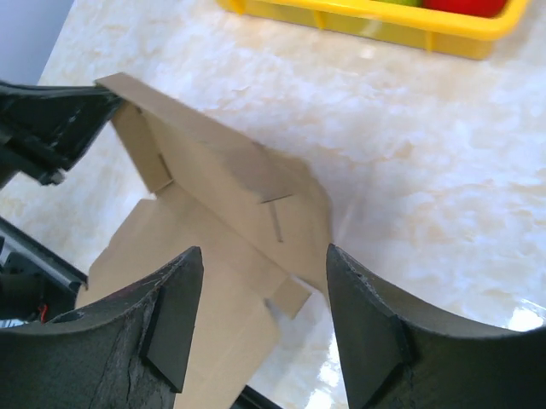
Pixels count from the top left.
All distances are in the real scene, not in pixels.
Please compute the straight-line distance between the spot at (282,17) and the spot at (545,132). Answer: 30.3 cm.
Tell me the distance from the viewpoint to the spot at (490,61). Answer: 30.9 cm.
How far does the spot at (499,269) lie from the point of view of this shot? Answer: 27.3 cm.
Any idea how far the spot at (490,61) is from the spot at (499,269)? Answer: 19.2 cm.
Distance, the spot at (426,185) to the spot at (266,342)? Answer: 20.2 cm.
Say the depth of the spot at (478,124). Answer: 30.3 cm.
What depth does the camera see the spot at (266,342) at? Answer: 27.2 cm.
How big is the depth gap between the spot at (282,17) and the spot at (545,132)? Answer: 12.4 cm.
